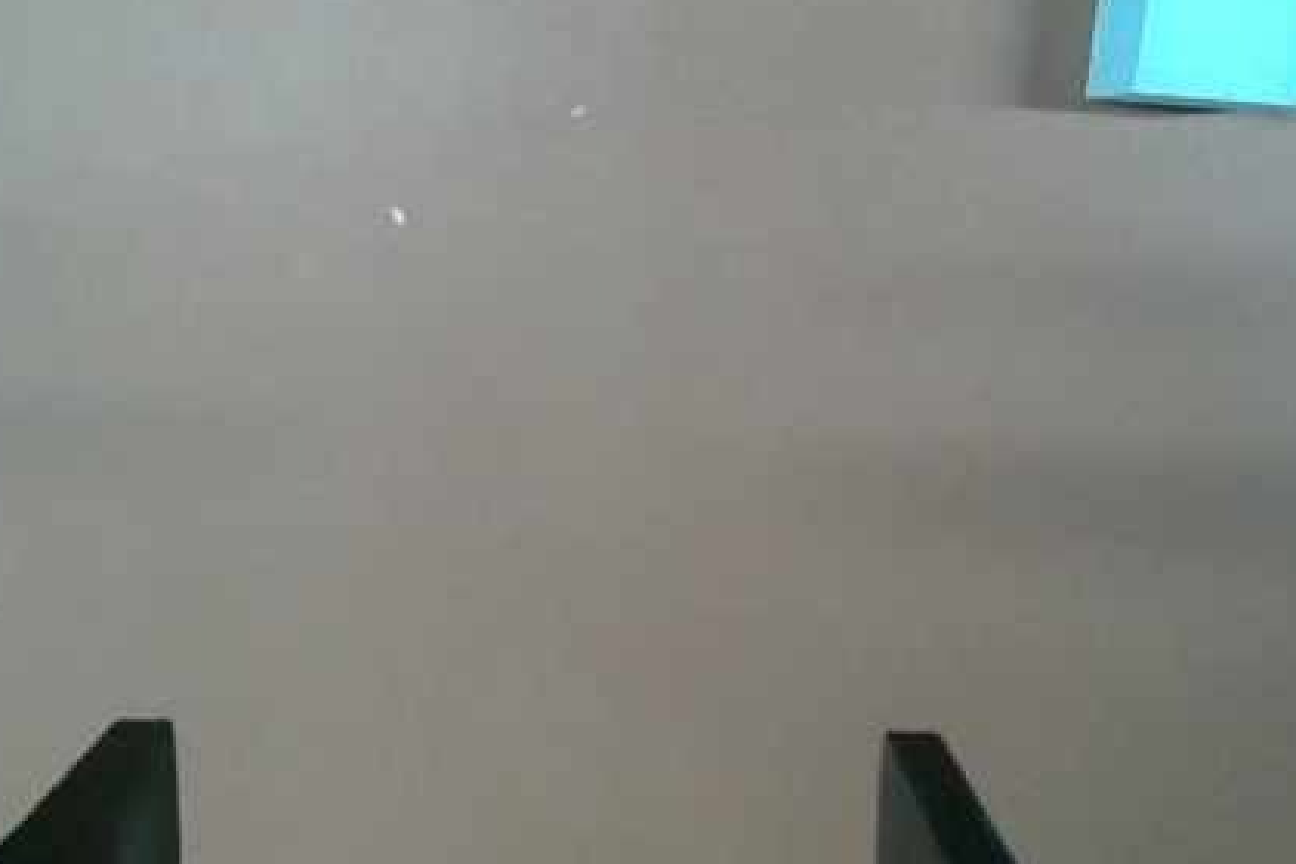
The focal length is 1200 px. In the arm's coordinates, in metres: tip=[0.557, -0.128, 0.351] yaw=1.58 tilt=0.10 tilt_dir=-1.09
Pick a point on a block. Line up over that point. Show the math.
Block: pixel (1208, 10)
Spot straight below the gripper: (657, 372)
Error right in the image ≈ 0.199 m
Error up in the image ≈ 0.138 m
Image right, in the arm's axes = (cos(yaw), sin(yaw)) = (cos(1.58), sin(1.58)) = (-0.009, 1.000)
Image up, in the arm's axes = (-sin(yaw), cos(yaw)) = (-1.000, -0.009)
Move = error right · image right + error up · image up = 0.199 · (-0.009, 1.000) + 0.138 · (-1.000, -0.009) = (-0.140, 0.198) m
New position = tip + move = (0.557, -0.128) + (-0.140, 0.198) = (0.417, 0.070) m
Distance to move = √((-0.140)² + 0.198²) = 0.242 m
Already lined up (within 0.02 m)? 0.242 ≥ 0.02, so no
